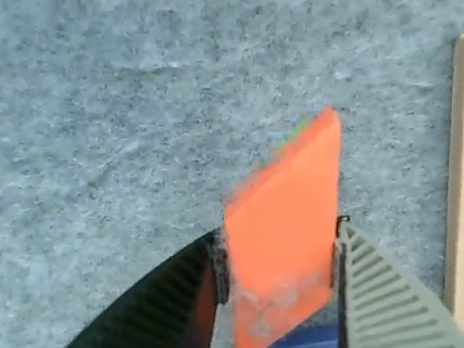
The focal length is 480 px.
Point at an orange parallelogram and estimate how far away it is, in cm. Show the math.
Position in the image: (281, 223)
Edges: (226, 232), (334, 238)
Apparent size = sqrt((334 - 226)^2 + (238 - 232)^2) = 108 px
Actual size: about 2.6 cm
Depth = focal length * actual size / apparent size = 480 * 2.6 / 108 = 11.6 cm
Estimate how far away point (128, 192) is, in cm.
14.4
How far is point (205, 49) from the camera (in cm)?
12.5
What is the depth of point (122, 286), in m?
0.159
